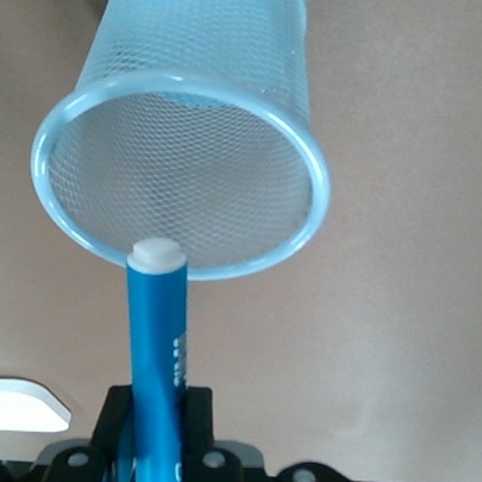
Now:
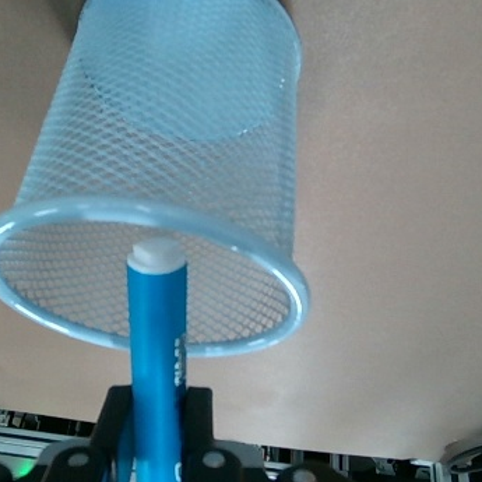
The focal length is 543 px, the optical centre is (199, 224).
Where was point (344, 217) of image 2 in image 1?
[382, 171]
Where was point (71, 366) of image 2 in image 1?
hidden
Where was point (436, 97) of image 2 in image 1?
[439, 19]
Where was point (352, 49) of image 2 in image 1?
out of view
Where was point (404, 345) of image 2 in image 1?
[480, 324]
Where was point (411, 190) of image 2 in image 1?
[441, 128]
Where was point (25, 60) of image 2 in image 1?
[70, 53]
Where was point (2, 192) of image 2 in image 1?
hidden
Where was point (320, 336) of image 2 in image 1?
[390, 323]
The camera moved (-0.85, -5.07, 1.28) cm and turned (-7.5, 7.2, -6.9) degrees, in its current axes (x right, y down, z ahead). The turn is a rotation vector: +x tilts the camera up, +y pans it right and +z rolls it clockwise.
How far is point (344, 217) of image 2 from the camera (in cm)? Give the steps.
Same point in image 1: (382, 171)
Lens distortion: small
With the camera's turn undone = (382, 171) rotated by (7.5, -7.2, 6.9) degrees = (321, 119)
Disparity in y = 119 − 217 = -98 px
Pixels from centre = 119 − 224 = -105 px
Depth = (focal length × move down − pixels from centre × move ahead) / disparity = (543 × (-5.07) − (-105) × 1.28) / (-98) = (-2753.01 − (-134.4)) / (-98) = -2618.61 / (-98) = 26.7 cm
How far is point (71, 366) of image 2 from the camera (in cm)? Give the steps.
Same point in image 1: hidden, so can't triangulate
Depth by eye ≈ 55.4 cm
